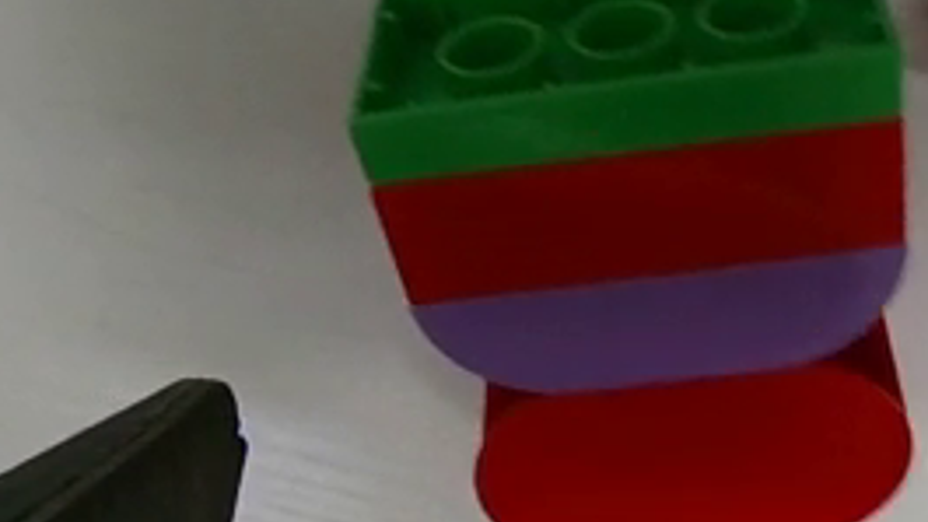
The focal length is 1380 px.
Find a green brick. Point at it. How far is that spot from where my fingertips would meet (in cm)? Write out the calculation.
Where the fingertips would meet: at (578, 417), depth ≈ 14.9 cm
Green brick: at (744, 36), depth ≈ 16.0 cm
Forward = object depth - fingertip depth = 16.0 - 14.9 = 1.1 cm
Right of the fingertips ≈ 1.9 cm
Down from the fingertips ≈ -4.3 cm
Straight-line distance = sqrt(forward^2 + right^2 + down^2) = sqrt(1.1^2 + 1.9^2 + (-4.3)^2) = 4.8 cm
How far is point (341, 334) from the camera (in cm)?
22.2
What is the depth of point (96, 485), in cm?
11.4
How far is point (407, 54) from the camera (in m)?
0.17
